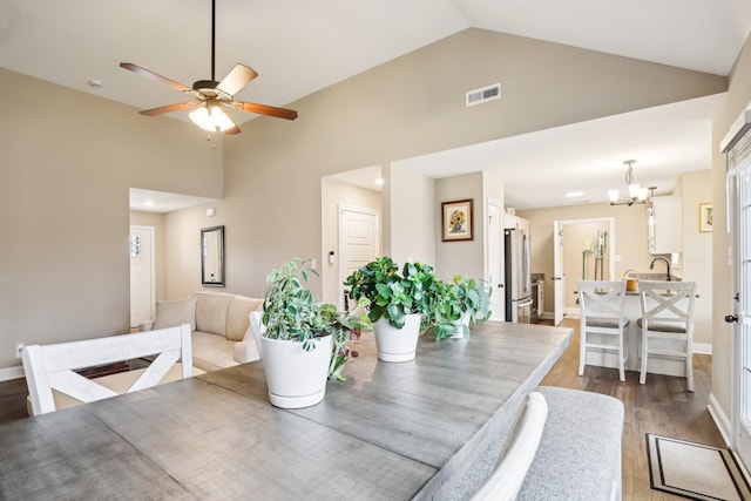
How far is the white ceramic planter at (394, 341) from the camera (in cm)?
121.3
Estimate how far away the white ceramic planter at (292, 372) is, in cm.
86.5
